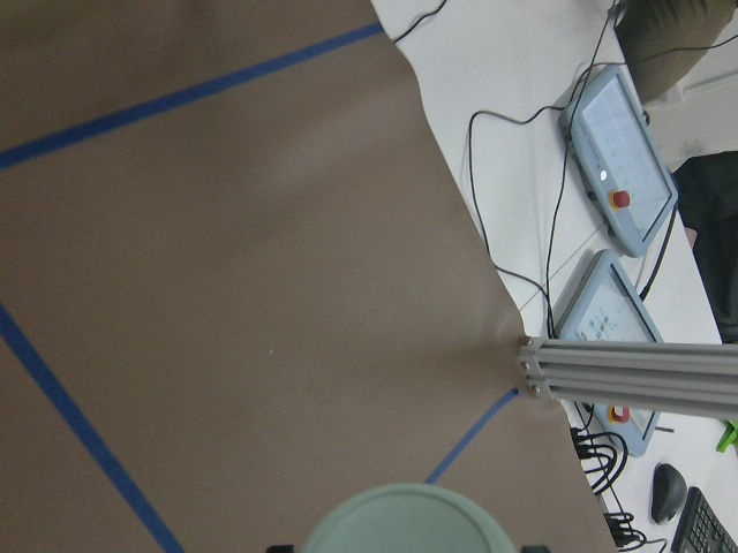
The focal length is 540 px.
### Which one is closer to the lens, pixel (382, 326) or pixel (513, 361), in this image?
Looks like pixel (382, 326).

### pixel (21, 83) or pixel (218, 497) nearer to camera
It's pixel (21, 83).

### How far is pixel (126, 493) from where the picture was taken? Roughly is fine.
Estimated at 34 centimeters.

